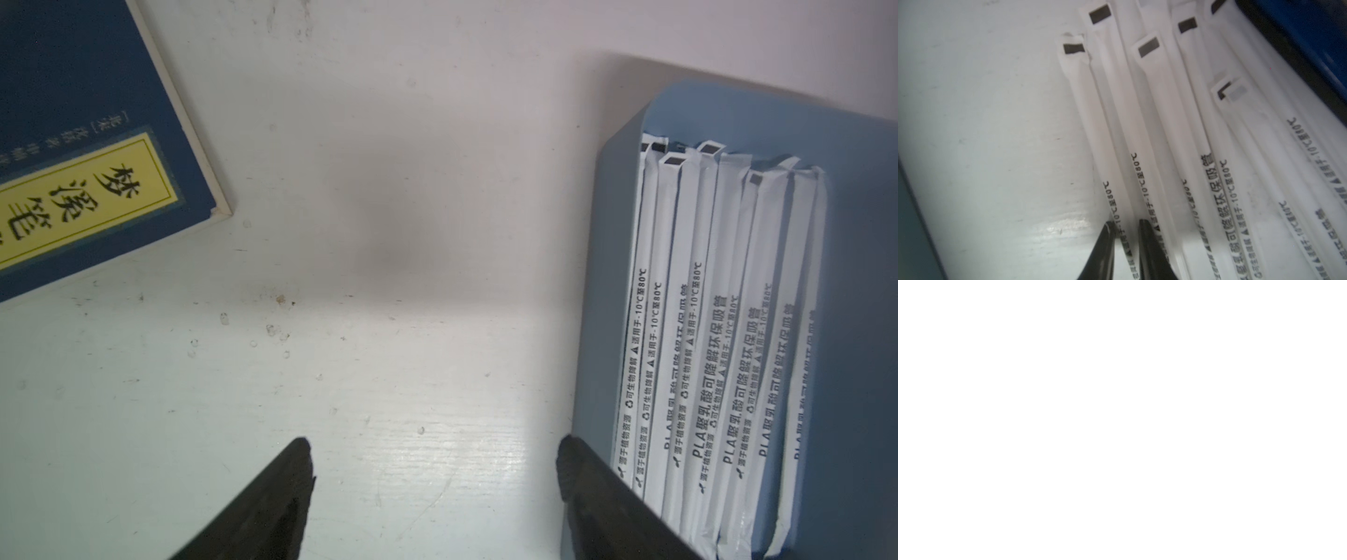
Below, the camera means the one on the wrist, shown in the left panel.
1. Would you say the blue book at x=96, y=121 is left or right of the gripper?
left
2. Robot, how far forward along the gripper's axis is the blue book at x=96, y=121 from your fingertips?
3 inches
